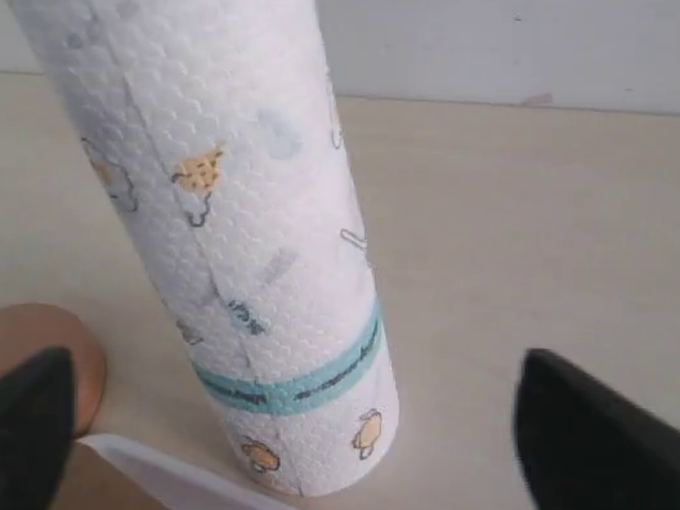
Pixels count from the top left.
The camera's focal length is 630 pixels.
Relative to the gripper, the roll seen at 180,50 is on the left.
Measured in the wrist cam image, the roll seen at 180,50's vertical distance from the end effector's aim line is 58 millimetres up.
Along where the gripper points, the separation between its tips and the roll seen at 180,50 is 55 millimetres.
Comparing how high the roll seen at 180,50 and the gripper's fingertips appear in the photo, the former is higher.
